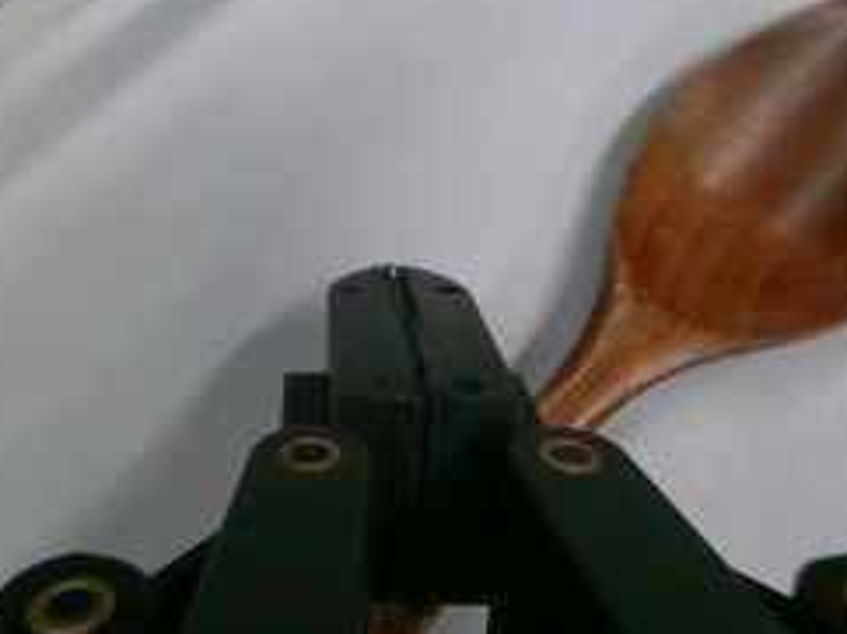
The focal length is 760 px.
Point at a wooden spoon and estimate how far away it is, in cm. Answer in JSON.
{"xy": [806, 166], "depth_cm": 11.0}
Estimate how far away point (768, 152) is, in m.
0.101
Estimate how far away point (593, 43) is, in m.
0.132
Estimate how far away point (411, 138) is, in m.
0.127
